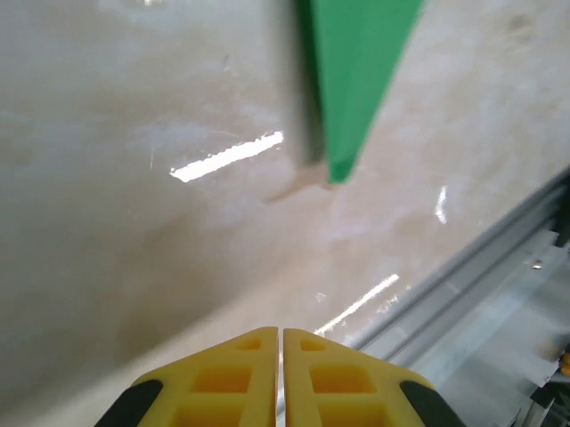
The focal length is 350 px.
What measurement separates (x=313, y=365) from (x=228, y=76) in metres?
0.06

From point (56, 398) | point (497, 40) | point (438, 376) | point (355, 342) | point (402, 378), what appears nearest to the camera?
point (402, 378)

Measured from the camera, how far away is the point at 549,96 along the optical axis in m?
0.18

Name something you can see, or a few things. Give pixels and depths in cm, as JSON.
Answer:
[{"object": "rail", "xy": [499, 267], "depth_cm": 23.9}]

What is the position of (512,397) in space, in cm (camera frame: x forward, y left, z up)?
(51.6, -34.7, -26.9)

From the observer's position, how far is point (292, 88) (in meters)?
0.09

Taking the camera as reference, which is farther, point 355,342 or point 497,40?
point 355,342

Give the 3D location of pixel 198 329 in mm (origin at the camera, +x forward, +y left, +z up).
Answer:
(102, 24, -33)

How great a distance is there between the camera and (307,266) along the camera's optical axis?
0.12 meters

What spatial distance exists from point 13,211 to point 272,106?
0.06m

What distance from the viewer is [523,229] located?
9.38 inches

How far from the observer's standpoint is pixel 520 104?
163mm

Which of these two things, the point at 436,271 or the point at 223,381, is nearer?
the point at 223,381

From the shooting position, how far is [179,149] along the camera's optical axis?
79mm

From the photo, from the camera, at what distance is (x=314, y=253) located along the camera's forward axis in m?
0.12

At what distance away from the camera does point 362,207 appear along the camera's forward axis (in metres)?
0.12

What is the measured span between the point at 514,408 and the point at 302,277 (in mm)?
657
